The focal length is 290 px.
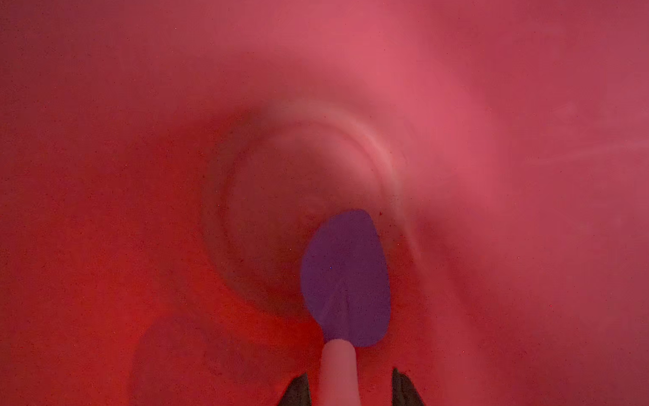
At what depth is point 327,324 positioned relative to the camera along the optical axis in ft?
0.476

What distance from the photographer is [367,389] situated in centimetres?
12.6

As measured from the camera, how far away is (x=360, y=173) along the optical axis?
162mm

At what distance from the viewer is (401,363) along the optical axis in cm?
12.9

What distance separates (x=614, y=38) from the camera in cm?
6.4
